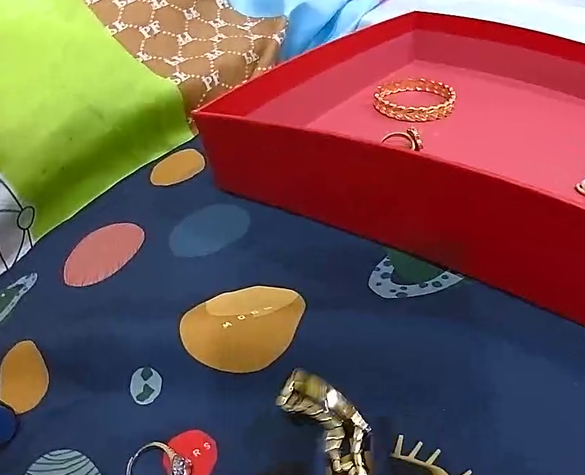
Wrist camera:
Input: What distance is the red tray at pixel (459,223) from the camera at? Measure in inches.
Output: 5.6 in
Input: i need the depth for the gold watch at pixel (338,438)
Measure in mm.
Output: 111 mm
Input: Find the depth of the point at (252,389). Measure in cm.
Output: 13.7 cm
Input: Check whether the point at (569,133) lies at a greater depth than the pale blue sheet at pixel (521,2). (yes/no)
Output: No
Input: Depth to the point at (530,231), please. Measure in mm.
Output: 124 mm
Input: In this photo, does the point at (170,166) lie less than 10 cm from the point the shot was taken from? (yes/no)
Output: No
